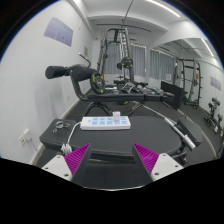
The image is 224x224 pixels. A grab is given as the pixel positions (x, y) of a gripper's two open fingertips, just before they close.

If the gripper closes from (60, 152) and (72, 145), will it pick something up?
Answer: Yes

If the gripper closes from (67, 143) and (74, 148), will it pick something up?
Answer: No

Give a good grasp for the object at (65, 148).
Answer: [[61, 152], [70, 145]]

